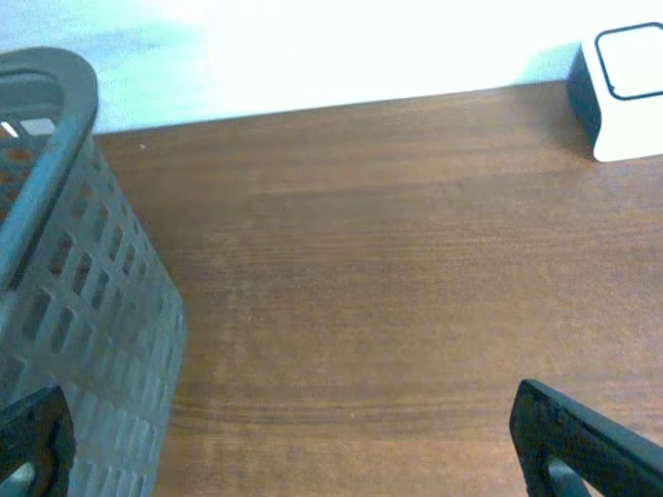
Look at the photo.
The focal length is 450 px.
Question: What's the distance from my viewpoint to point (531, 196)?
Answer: Somewhere near 50.5 centimetres.

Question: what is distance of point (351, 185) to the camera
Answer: It's 54.5 centimetres away.

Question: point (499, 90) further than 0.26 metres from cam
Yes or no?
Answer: yes

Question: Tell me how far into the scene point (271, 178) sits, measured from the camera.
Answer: Close to 56.7 centimetres.

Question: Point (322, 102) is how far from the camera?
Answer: 62.8 centimetres or so.

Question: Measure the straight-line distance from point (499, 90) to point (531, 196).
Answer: approx 17.7 centimetres

